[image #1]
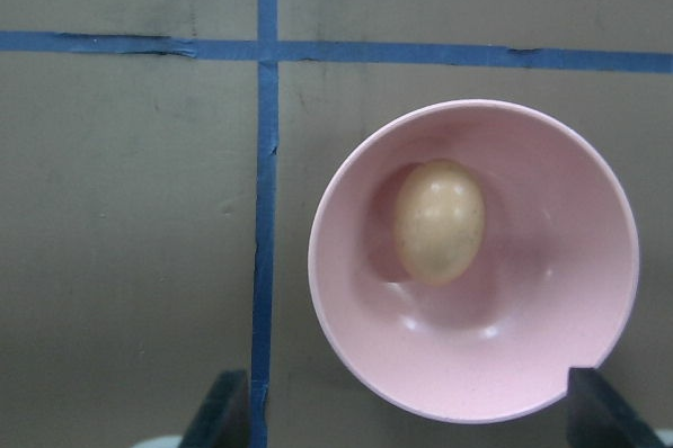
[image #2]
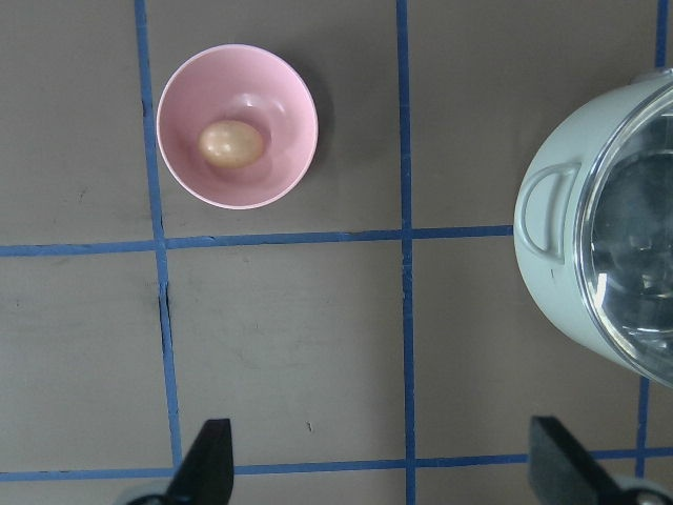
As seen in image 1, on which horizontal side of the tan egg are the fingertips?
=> left
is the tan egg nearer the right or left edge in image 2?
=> left
